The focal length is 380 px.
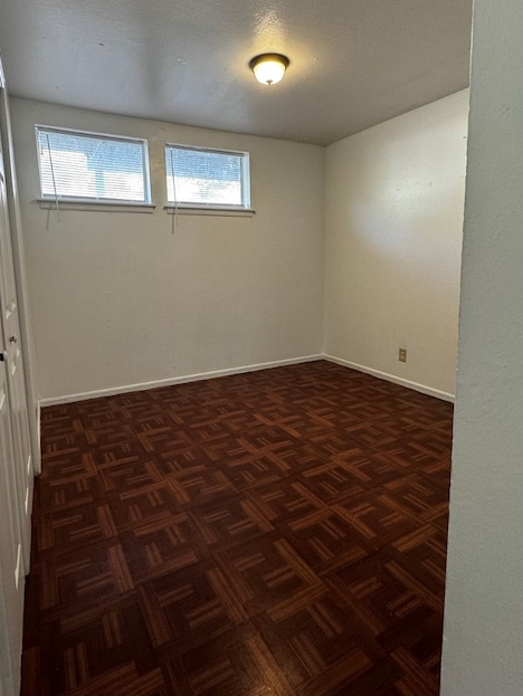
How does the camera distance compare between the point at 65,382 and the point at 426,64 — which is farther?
the point at 65,382

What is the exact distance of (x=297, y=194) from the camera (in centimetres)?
395

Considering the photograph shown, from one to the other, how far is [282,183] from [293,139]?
1.51 ft

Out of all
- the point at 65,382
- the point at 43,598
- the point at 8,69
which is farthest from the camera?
the point at 65,382

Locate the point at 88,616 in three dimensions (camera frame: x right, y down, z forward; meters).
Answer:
(-0.60, 0.91, 1.38)

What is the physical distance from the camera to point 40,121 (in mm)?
2641

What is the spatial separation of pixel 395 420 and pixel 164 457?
169 cm

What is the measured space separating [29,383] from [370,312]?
306cm

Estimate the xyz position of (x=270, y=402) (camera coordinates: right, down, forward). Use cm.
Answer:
(7, 44, 325)

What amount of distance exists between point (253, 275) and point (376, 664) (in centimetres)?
316

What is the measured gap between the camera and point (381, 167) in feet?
11.4

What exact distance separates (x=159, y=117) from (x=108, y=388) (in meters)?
2.41

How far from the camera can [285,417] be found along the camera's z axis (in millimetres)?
2979

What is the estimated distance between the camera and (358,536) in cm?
177

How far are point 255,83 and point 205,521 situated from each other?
2.73m

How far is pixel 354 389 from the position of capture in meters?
3.59

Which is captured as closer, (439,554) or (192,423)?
(439,554)

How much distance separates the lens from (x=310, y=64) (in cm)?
222

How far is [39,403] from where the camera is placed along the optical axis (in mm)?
2980

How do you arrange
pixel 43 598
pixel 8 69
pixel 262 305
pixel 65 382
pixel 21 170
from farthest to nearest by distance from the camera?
pixel 262 305 > pixel 65 382 > pixel 21 170 > pixel 8 69 > pixel 43 598

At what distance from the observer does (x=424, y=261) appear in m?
3.28

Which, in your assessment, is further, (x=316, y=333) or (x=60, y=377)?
(x=316, y=333)

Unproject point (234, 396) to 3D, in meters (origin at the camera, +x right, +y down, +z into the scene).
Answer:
(-0.26, 0.40, 3.39)
